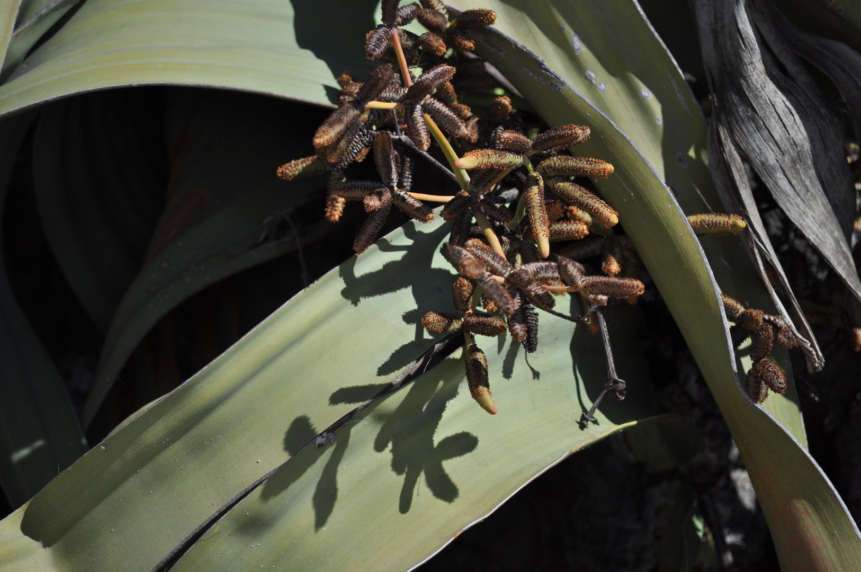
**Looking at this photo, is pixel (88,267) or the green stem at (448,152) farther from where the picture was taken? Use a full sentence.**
Between pixel (88,267) and the green stem at (448,152), the more distant from the lens is pixel (88,267).

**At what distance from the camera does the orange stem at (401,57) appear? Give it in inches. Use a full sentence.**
The orange stem at (401,57) has a depth from the camera of 9.3 inches.

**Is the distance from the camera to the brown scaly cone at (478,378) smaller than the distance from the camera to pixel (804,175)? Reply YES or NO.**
YES

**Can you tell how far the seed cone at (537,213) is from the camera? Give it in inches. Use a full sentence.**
The camera sees the seed cone at (537,213) at a depth of 8.6 inches.

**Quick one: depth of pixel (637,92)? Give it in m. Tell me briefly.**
Pixel (637,92) has a depth from the camera of 0.278 meters.

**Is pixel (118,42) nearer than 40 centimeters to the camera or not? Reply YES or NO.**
YES

